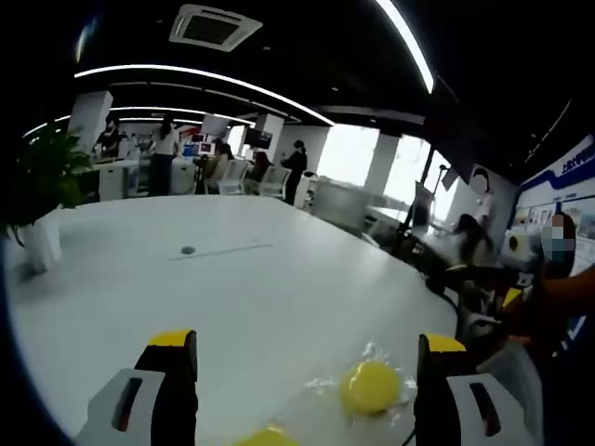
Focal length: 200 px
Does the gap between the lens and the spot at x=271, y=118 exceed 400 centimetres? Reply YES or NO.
YES.
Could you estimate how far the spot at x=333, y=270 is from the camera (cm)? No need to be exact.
53 centimetres.
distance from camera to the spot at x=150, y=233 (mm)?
427 millimetres.
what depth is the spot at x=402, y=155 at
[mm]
4130 millimetres.
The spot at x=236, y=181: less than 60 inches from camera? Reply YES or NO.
NO.
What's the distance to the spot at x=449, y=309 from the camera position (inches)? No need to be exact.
18 inches.
